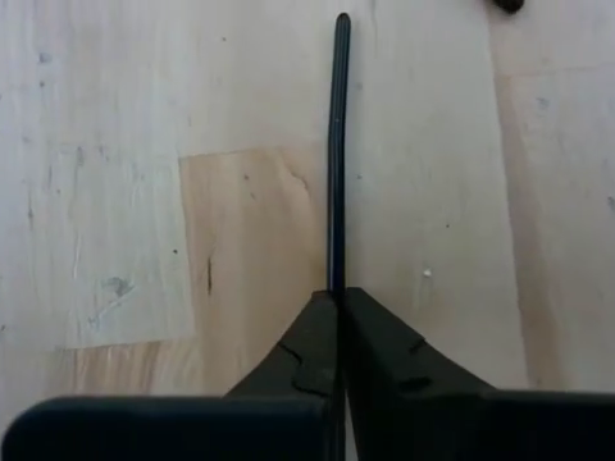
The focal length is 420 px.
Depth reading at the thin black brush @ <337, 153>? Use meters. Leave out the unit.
0.100

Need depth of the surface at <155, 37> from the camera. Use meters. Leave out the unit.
0.099

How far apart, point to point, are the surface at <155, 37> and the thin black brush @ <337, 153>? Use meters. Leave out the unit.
0.052

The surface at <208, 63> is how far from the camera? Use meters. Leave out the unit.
0.099

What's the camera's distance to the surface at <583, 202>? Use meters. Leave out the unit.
0.102

